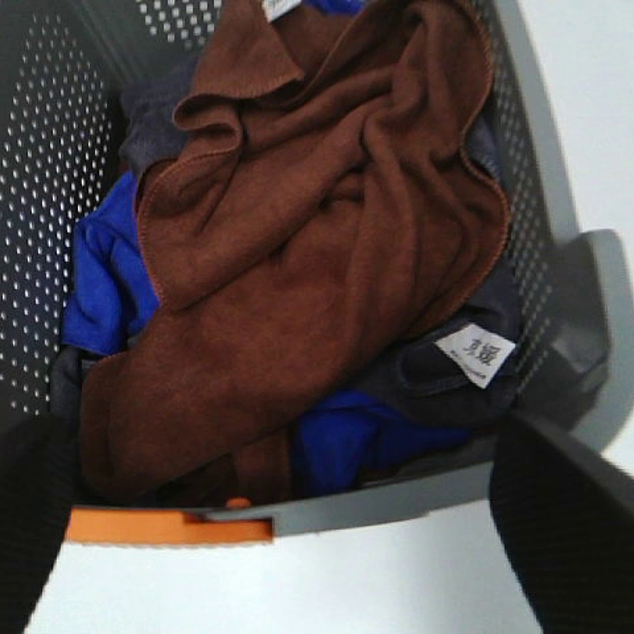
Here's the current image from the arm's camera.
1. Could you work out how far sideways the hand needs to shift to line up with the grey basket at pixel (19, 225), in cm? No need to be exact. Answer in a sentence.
Compared with the fingertips, the grey basket at pixel (19, 225) sits off to the side by 13 centimeters left.
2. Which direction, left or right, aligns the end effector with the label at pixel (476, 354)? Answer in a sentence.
In this image, the label at pixel (476, 354) sits on the gripper's right.
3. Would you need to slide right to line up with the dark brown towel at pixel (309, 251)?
Yes.
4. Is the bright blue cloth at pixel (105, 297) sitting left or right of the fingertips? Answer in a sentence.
In the photo, the bright blue cloth at pixel (105, 297) is found to the left of the gripper.
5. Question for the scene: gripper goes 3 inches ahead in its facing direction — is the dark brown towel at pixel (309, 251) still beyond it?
Yes.
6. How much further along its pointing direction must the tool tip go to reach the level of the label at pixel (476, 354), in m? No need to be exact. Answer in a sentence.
The forward offset of the label at pixel (476, 354) from the gripper's fingertips along the gripper's pointing direction is 0.19 meters.
